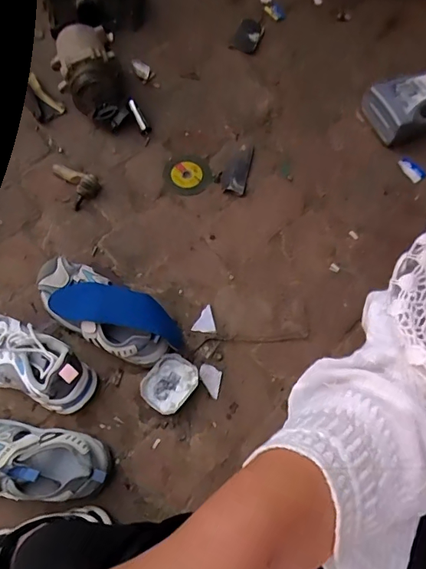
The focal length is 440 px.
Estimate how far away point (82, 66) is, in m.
0.873
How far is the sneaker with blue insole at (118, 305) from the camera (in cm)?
74.9
